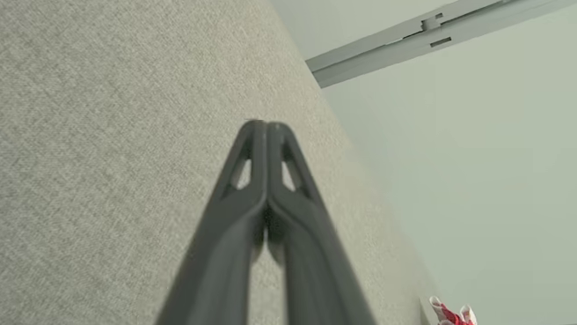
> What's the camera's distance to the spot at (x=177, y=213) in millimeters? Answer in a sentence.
Relative to the camera, the spot at (x=177, y=213) sits at a depth of 185 mm.
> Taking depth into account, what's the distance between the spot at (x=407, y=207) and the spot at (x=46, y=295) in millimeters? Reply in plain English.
Straight-line distance, the spot at (x=407, y=207) to the spot at (x=46, y=295): 924 mm.
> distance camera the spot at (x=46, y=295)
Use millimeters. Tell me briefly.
The camera depth at the spot at (x=46, y=295) is 132 mm.
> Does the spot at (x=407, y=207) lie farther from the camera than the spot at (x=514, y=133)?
yes
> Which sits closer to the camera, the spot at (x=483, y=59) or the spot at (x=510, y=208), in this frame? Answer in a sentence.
Of the spot at (x=483, y=59) and the spot at (x=510, y=208), nearest the camera position is the spot at (x=483, y=59).
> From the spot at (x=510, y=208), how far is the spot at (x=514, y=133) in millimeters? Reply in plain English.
Straight-line distance, the spot at (x=510, y=208) to the spot at (x=514, y=133): 197 mm.
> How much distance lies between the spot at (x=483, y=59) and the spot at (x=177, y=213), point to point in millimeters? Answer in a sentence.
The Euclidean distance from the spot at (x=483, y=59) to the spot at (x=177, y=213) measures 684 mm.
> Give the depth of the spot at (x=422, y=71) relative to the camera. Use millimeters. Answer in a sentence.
From the lens, the spot at (x=422, y=71) is about 760 mm away.
